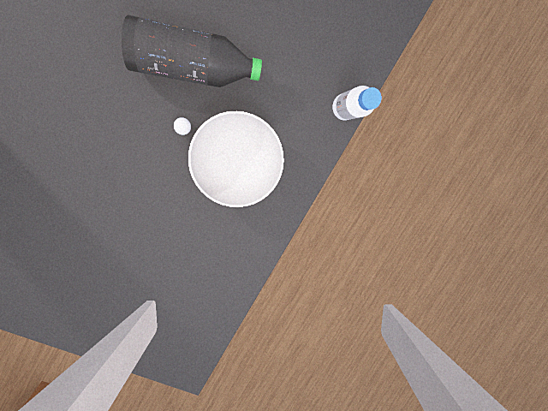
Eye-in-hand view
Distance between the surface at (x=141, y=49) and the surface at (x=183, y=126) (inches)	4 in
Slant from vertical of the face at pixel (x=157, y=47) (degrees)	79°
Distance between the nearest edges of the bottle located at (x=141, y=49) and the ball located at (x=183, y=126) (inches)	2 in
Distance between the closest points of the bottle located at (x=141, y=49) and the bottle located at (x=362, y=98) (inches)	5 in
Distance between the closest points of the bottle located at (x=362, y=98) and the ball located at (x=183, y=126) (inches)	10 in
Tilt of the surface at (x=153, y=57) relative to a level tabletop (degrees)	33°
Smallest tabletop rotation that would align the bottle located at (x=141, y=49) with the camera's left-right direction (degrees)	8°
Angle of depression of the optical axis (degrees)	75°
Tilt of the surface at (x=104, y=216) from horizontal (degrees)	0°
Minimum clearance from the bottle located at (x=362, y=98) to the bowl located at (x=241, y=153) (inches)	5 in
